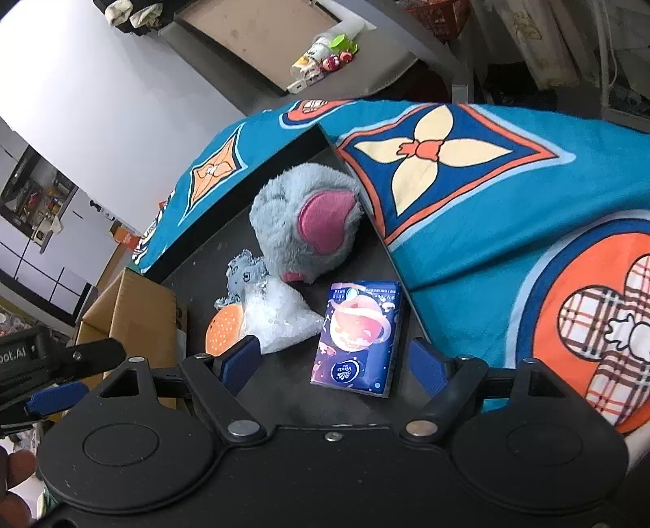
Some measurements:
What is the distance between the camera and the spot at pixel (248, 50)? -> 60.8 cm
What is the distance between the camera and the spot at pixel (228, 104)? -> 146.3 cm
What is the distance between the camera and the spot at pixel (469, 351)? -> 16.5 cm
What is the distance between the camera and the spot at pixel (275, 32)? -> 63.4 cm
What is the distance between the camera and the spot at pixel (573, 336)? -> 13.1 cm
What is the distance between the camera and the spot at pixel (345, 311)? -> 19.3 cm
